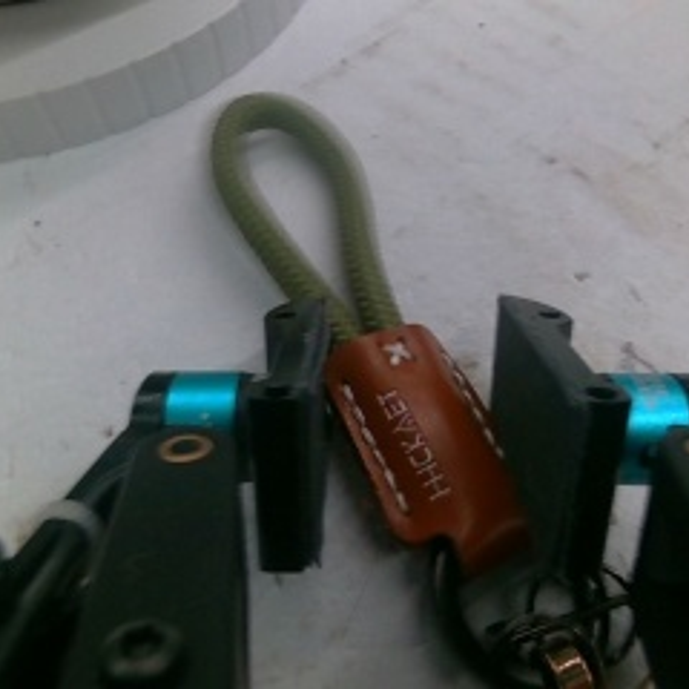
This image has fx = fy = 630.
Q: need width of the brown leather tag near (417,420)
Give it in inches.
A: It measures about 0.7 in.
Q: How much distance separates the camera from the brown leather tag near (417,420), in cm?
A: I'd estimate 8.8 cm.
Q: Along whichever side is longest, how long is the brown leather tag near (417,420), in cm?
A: Best guess, 3.6 cm.
